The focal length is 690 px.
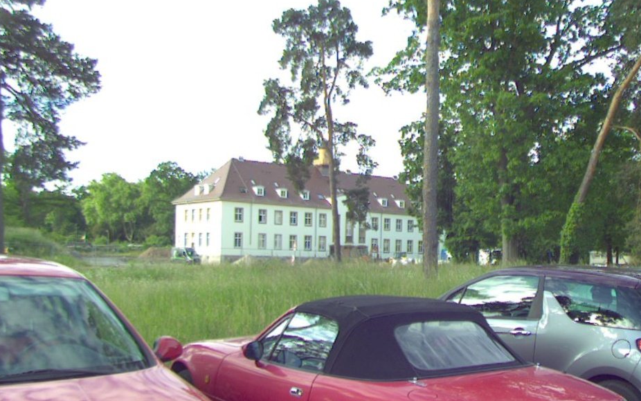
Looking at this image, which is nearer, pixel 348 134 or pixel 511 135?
pixel 511 135

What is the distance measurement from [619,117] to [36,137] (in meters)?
36.7

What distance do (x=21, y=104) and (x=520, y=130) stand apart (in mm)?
31023

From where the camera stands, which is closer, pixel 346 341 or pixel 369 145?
pixel 346 341

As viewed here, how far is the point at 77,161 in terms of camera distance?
44774 mm

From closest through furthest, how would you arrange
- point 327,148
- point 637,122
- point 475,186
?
point 637,122 < point 475,186 < point 327,148

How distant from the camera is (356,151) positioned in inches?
2236

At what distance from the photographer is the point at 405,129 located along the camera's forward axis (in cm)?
7409

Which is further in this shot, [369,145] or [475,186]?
[369,145]

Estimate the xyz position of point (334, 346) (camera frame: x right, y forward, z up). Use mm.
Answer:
(87, 3897, -806)

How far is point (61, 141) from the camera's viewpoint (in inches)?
1795

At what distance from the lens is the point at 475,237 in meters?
71.4

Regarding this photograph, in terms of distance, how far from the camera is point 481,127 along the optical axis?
42.8 metres

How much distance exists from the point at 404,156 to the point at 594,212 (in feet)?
116

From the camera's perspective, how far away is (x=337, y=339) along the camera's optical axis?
393 centimetres

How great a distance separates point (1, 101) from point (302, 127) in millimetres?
22515

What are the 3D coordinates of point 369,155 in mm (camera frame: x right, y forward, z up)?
(4144, 56816, 3483)

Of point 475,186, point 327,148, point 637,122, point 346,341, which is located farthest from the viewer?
point 327,148

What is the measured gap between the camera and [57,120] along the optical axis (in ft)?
154

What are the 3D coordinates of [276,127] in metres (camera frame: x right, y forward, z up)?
(-3.37, 56.71, 5.62)

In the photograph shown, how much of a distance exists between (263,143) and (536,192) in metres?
21.7

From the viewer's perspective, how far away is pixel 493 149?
148ft

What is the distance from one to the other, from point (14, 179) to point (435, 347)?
1786 inches
